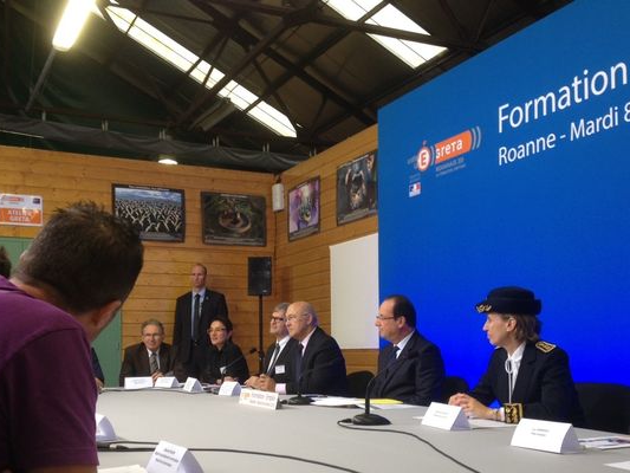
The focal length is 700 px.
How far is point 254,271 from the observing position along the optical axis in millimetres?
7627

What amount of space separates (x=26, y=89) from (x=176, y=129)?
6.36 feet

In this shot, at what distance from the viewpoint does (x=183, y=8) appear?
809 cm

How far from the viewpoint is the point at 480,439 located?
1941 millimetres

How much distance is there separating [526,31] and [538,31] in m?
0.11

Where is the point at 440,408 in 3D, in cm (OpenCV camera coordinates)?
(41, 56, 228)

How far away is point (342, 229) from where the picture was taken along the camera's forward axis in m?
6.94

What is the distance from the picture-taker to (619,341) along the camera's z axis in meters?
3.60

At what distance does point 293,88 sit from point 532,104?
16.0 ft

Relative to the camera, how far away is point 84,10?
5.86m

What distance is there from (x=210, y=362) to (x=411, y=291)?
192 centimetres

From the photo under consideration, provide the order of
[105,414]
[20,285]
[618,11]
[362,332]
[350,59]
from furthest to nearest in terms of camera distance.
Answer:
[350,59] → [362,332] → [618,11] → [105,414] → [20,285]

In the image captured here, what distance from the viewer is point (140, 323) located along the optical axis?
7.52 metres

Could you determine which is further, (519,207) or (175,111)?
(175,111)

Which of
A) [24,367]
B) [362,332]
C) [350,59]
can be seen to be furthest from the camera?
[350,59]

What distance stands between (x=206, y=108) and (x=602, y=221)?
6.62m

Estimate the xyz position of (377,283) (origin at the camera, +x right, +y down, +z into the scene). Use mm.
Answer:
(559, 417, 6229)

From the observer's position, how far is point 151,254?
769cm

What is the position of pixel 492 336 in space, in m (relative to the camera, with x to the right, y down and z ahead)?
(0.75, 0.42, 2.95)

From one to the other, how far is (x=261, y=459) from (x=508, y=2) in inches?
227

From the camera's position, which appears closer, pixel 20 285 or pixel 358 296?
pixel 20 285

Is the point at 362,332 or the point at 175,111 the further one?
the point at 175,111

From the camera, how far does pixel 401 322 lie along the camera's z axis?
3.89 metres
